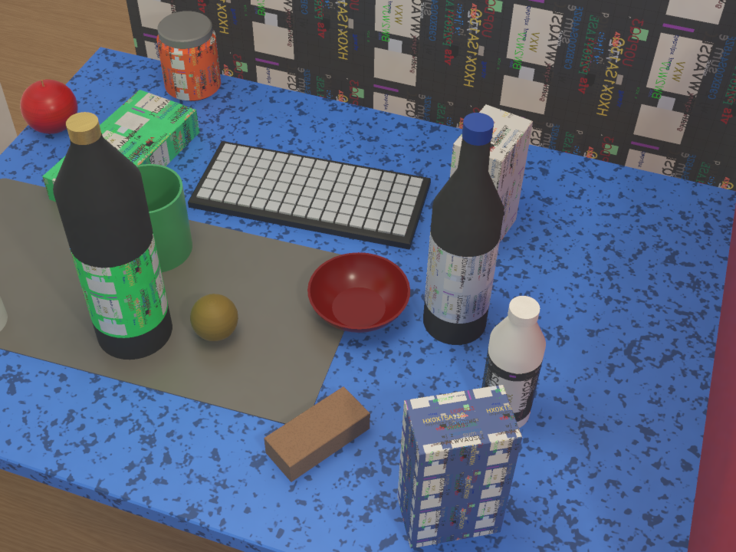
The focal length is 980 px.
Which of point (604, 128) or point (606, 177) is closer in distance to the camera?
point (606, 177)

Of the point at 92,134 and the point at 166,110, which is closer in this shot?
the point at 92,134

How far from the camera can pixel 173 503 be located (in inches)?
39.83

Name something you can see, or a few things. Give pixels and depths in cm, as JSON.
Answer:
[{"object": "bottle", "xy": [112, 243], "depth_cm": 99.6}]

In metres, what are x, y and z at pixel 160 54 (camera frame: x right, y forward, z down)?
(-0.299, 1.421, -0.319)

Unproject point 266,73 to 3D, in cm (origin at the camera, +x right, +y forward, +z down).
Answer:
(-16.8, 162.7, -33.4)

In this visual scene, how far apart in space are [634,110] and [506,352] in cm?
60.7

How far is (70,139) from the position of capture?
36.96 inches

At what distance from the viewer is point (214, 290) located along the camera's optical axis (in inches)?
47.53

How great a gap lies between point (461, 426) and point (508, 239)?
1.487 ft

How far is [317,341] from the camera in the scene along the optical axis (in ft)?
3.79

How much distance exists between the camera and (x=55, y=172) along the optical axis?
1.29 meters

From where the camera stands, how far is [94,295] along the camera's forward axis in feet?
3.47

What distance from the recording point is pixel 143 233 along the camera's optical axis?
1.02 m

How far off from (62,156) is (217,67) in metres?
0.26

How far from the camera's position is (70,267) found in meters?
1.23

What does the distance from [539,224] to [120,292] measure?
555mm

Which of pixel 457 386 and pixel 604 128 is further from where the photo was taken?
pixel 604 128
